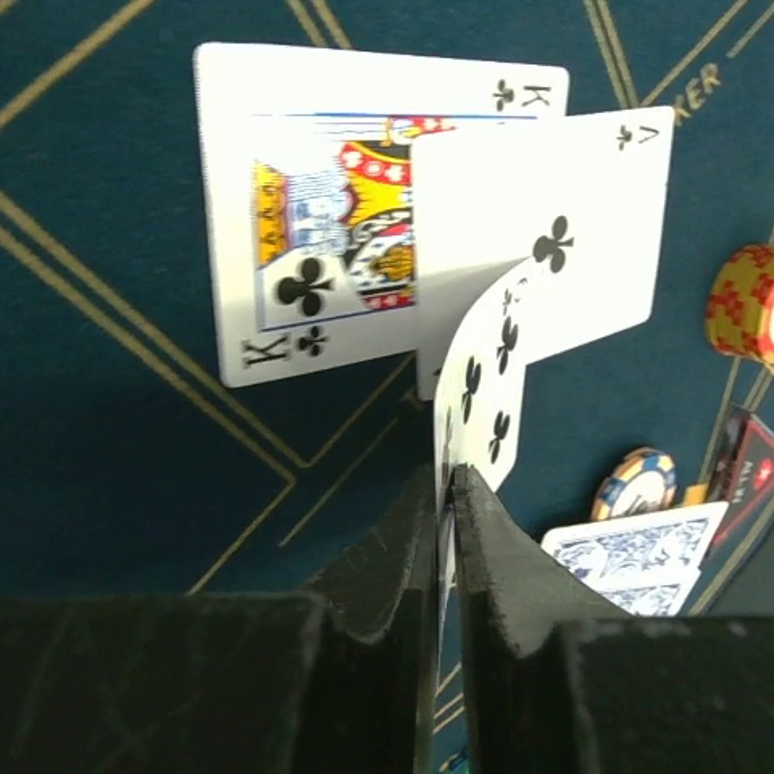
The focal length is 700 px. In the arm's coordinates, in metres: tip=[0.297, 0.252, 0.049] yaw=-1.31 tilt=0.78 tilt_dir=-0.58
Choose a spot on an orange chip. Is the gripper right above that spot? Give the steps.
Orange chip: pixel (768, 300)
Going straight down, the gripper lands at: (368, 470)
Gap right in the picture ≈ 0.137 m
Gap up in the picture ≈ 0.030 m
Picture right, in the arm's axes = (cos(yaw), sin(yaw)) = (cos(-1.31), sin(-1.31)) = (0.258, -0.966)
Picture up, in the arm's axes = (-sin(yaw), cos(yaw)) = (0.966, 0.258)
Move = gap right · picture right + gap up · picture up = 0.137 · (0.258, -0.966) + 0.030 · (0.966, 0.258) = (0.064, -0.125) m
Goal = tip + move = (0.297, 0.252) + (0.064, -0.125) = (0.361, 0.127) m
Length of the move = √(0.064² + (-0.125)²) = 0.140 m
Lined up (within 0.02 m)? 0.140 ≥ 0.02, so no
